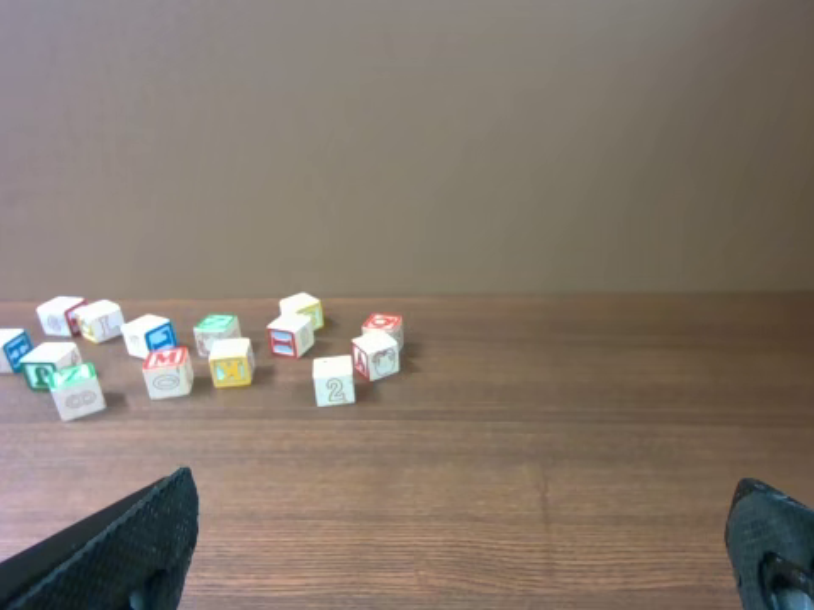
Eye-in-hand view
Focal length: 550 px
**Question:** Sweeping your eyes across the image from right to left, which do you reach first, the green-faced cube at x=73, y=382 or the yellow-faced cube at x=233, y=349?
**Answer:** the yellow-faced cube

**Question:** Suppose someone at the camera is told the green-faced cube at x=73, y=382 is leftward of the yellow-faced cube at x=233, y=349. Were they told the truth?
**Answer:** yes

